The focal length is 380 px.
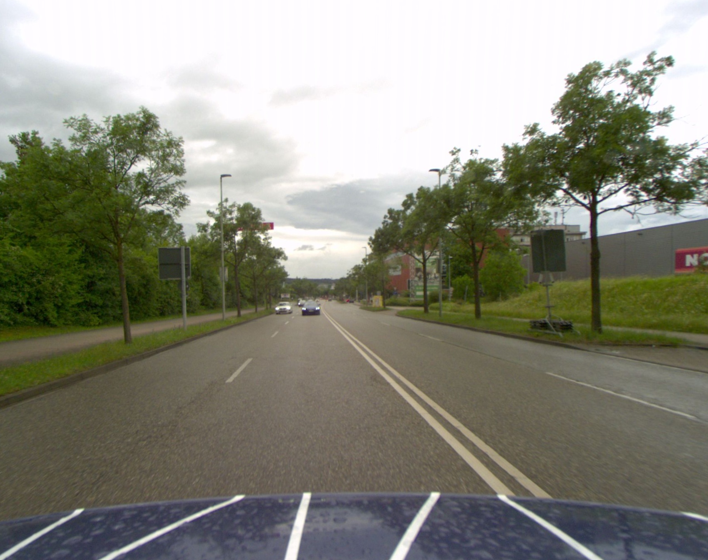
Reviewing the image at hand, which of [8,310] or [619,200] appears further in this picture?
[8,310]

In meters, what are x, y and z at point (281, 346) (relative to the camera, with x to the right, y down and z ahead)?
(-2.65, 2.40, 13.19)

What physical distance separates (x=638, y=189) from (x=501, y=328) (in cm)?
785

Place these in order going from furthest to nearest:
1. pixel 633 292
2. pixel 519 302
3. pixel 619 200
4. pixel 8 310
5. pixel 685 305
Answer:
pixel 519 302, pixel 633 292, pixel 685 305, pixel 8 310, pixel 619 200

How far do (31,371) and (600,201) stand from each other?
16722 mm

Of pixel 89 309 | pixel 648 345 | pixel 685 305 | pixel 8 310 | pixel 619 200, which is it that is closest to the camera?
pixel 619 200

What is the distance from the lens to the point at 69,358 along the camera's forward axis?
948 centimetres

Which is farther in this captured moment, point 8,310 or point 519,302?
point 519,302

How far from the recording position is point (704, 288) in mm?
19733

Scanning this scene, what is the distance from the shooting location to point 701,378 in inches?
349

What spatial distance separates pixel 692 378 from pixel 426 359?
5.45 metres

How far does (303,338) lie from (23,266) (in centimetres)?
1519

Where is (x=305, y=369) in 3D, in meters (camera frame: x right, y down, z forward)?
(-1.24, 2.20, 9.09)

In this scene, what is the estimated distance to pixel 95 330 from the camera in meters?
18.6

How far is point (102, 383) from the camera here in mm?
7671

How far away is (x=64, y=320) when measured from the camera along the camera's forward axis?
1950cm

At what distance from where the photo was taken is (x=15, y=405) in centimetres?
557

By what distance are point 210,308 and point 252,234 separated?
20582 millimetres

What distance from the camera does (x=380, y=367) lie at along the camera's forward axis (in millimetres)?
9232

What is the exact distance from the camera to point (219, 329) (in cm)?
2033

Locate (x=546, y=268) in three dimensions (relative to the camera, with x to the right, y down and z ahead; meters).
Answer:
(7.01, -0.38, 15.27)

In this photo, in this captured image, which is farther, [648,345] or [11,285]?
[11,285]

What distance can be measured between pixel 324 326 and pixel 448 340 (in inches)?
367
